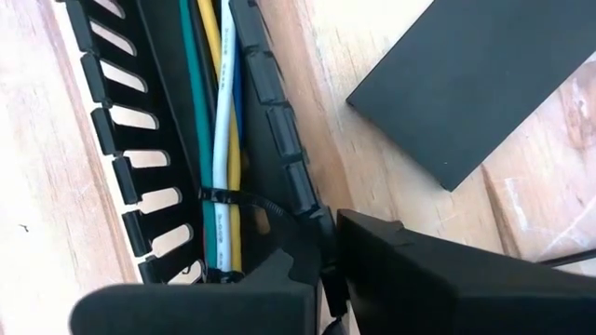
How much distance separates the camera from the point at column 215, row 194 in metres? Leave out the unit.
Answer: 0.106
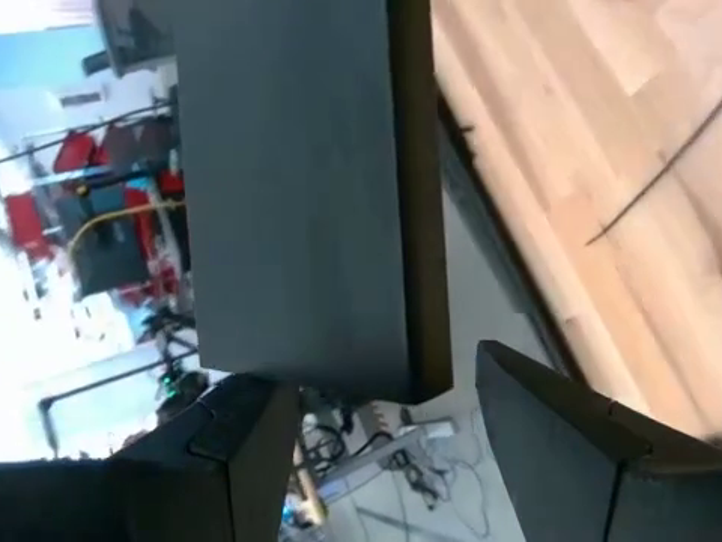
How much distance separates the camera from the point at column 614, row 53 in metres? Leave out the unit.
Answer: 0.374
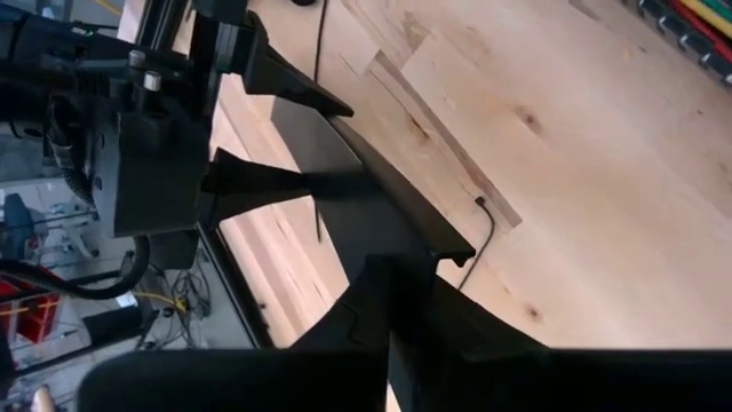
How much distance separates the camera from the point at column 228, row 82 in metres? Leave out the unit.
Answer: 0.493
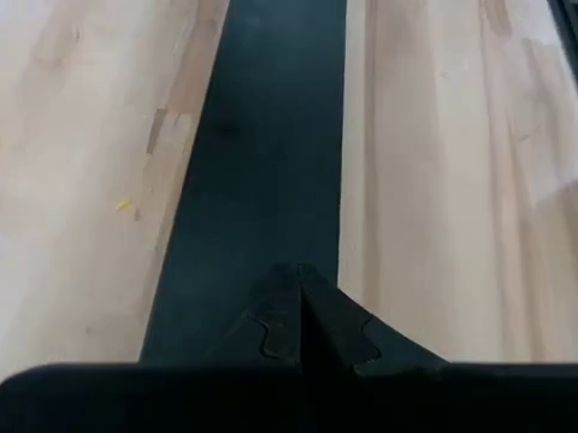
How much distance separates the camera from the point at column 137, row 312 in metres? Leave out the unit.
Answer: 0.127
